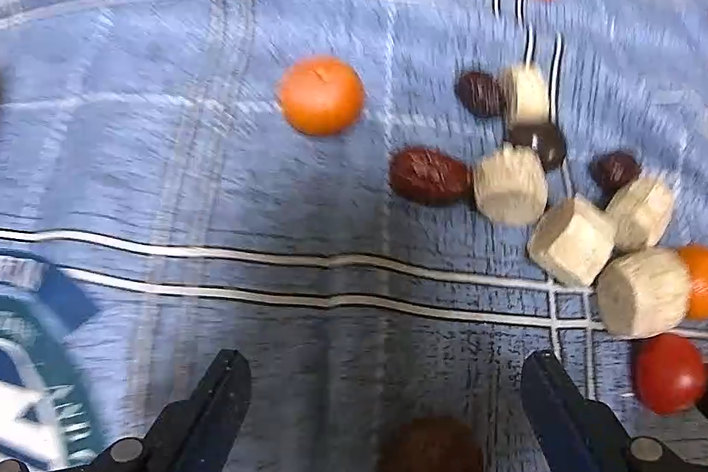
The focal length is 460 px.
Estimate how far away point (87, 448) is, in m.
0.12
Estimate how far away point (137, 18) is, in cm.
19.7
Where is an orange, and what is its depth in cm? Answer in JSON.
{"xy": [320, 94], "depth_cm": 16.9}
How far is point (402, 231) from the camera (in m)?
0.17
